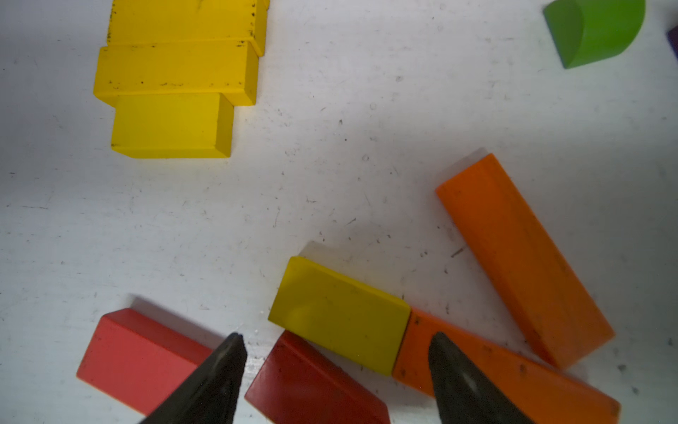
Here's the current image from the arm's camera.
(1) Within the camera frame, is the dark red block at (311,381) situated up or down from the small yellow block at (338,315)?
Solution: down
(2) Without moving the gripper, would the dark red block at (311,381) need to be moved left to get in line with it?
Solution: no
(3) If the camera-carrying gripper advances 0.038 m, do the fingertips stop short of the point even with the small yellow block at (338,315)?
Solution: no
